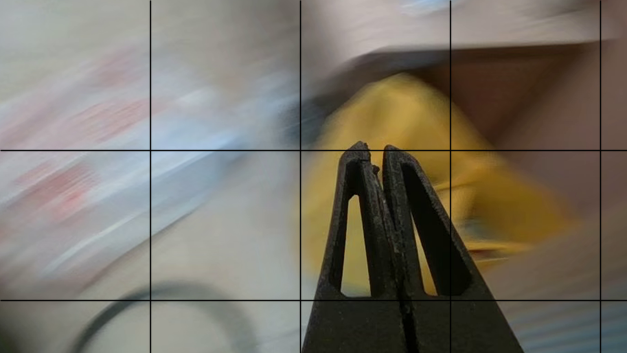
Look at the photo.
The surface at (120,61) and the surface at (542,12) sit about 755 mm from each other.
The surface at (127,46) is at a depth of 906 mm.
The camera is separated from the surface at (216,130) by 831 mm.
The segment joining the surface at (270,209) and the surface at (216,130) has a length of 176 mm.
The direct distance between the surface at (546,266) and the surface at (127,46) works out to 859 mm.
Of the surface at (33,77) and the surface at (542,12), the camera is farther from the surface at (33,77).
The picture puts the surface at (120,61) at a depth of 892 mm.
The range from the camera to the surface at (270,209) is 804 mm.
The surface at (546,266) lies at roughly 336 mm from the camera.
